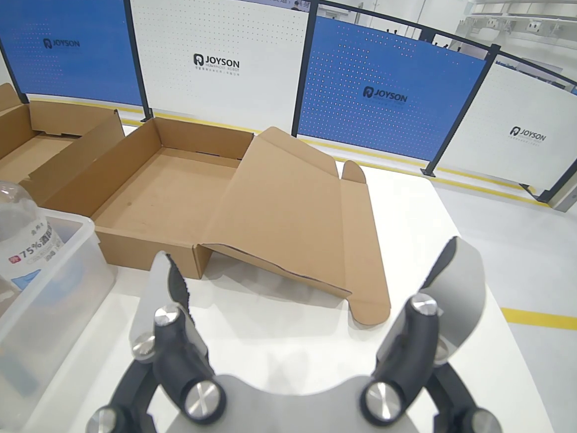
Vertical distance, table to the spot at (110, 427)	19.8cm.
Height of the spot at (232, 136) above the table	4.8cm.
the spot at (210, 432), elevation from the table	21.0cm.
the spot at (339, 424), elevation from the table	21.5cm.
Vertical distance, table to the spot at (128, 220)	0.0cm.
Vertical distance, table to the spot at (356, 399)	21.5cm.
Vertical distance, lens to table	28.1cm.
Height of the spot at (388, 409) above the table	21.9cm.
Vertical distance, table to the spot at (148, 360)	19.4cm.
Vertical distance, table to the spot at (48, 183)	3.9cm.
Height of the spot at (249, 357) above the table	0.0cm.
